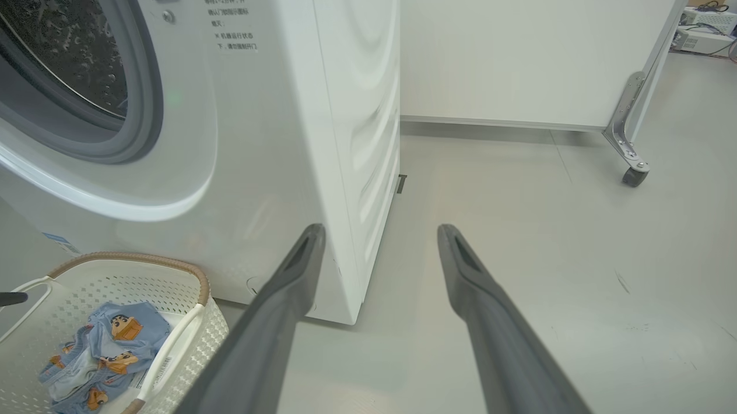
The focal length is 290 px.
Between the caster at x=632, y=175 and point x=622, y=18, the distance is 377 millimetres.
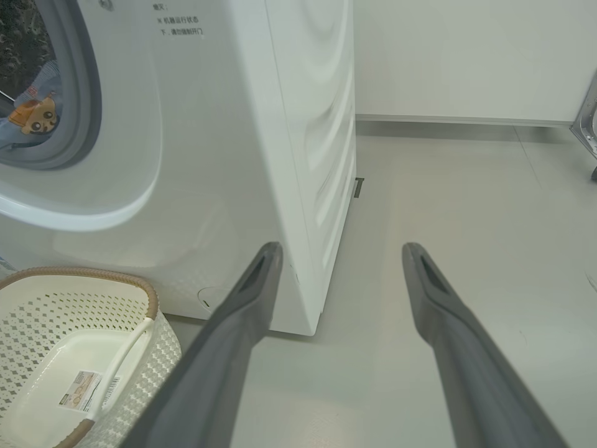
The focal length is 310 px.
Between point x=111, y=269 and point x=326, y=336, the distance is 329 millimetres.
